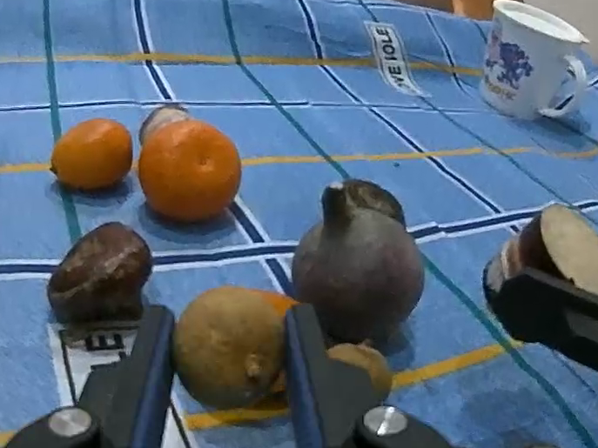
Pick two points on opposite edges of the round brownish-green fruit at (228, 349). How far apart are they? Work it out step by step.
Real size ~ 2.7 cm
Opposite edges: (228, 286), (228, 408)
Size in pixels = 408 - 286 = 122 px
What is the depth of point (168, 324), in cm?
11.1
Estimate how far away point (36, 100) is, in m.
0.337
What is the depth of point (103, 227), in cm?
19.5
